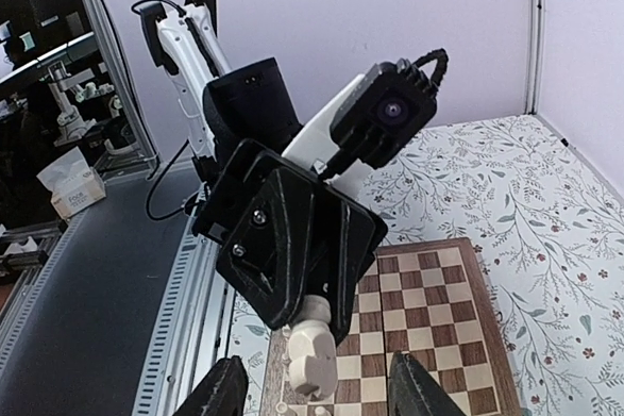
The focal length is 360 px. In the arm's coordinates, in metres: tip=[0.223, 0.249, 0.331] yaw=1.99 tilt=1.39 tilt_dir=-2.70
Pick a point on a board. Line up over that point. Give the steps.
Board: pixel (422, 303)
Where the gripper would land: (322, 390)
Offset right in the picture: about 0.094 m
Offset up in the picture: about 0.219 m
Picture right, in the arm's axes = (cos(yaw), sin(yaw)) = (cos(1.99), sin(1.99)) = (-0.407, 0.913)
Picture up, in the arm's axes = (-sin(yaw), cos(yaw)) = (-0.913, -0.407)
Move = offset right * picture right + offset up * picture up = 0.094 * (-0.407, 0.913) + 0.219 * (-0.913, -0.407) = (-0.238, -0.003) m
Target = tip + move = (0.223, 0.249) + (-0.238, -0.003) = (-0.015, 0.246) m
Length of the move = sqrt((-0.238)^2 + (-0.003)^2) = 0.238 m
Lined up before the move (within 0.02 m)? 0.238 >= 0.02, so no
